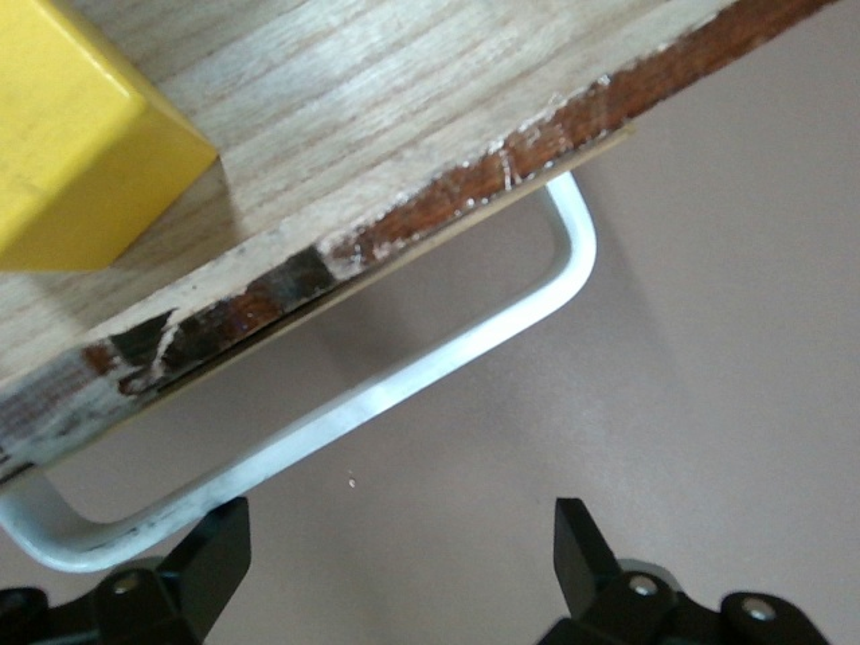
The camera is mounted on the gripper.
1. Please estimate the fingertips' distance from the handle at (362, 403).
5.1 cm.
2. left/right + up/down from the tool axis to the yellow block at (74, 148)
5.8 cm left and 10.2 cm up.
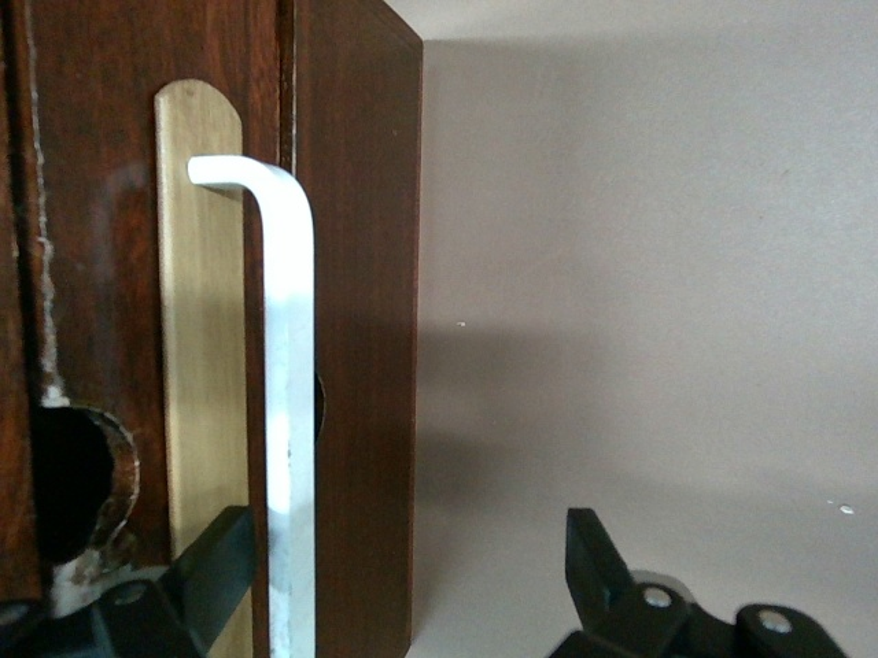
3. Please estimate the fingertips' distance from the white handle at (290, 413).
5.8 cm.
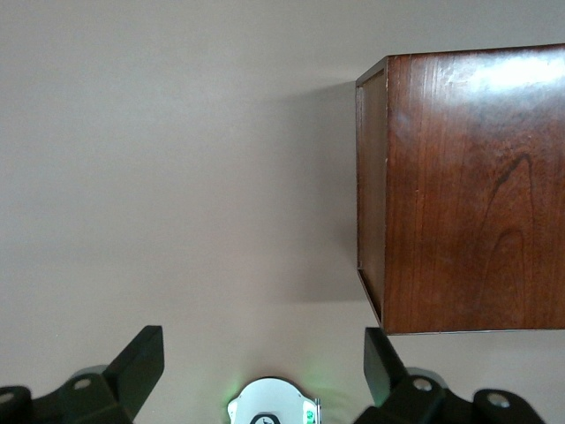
4. Please estimate the fingertips' distance from the box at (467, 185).
33.9 cm.
